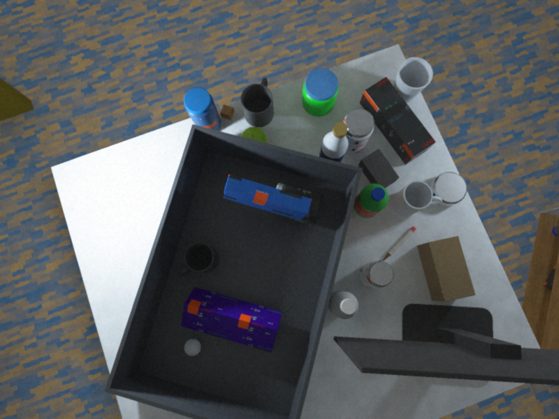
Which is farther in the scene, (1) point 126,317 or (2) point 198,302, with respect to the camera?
(1) point 126,317

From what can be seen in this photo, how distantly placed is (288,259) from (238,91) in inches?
50.25

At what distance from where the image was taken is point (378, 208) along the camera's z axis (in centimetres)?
97.2

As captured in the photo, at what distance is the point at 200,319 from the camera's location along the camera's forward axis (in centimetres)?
96.1

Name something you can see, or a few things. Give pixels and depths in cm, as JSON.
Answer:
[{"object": "cube", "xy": [227, 112], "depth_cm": 110.4}, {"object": "jar", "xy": [376, 274], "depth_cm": 94.4}, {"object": "cup", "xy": [413, 77], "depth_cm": 109.9}, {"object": "box", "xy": [266, 197], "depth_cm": 89.8}]

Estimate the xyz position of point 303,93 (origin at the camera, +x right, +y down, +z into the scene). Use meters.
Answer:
(0.062, -0.296, 1.061)

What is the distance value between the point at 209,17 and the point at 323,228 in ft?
5.223

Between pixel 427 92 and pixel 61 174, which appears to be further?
pixel 427 92

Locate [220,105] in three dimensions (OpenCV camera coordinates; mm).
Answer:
(-296, -519, 2075)

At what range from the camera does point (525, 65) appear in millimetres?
2087

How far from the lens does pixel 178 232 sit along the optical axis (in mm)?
1041

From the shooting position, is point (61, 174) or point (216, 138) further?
point (61, 174)

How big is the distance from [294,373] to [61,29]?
6.958 ft

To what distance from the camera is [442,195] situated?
1049mm

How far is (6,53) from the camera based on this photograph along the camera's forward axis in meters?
2.143

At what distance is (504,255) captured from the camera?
1.923 m

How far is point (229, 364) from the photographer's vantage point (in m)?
1.015

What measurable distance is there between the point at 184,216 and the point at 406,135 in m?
0.594
